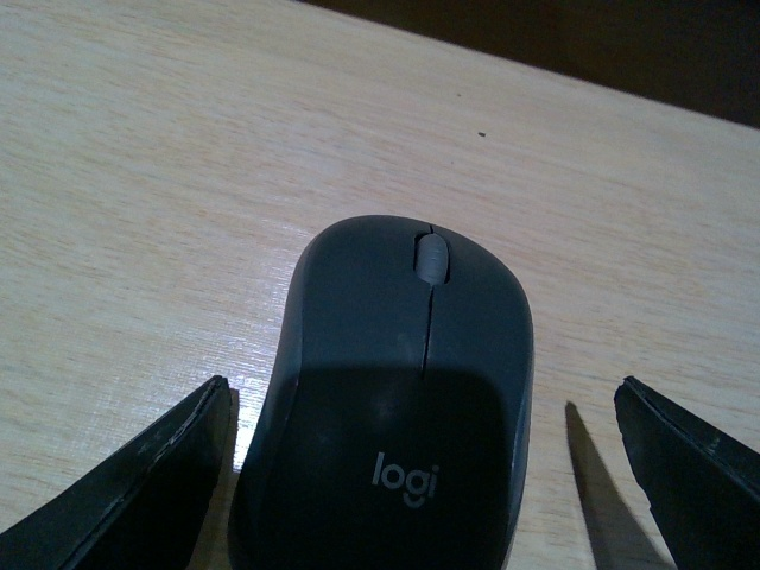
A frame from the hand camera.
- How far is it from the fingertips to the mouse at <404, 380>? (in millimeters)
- Distance is 14mm.
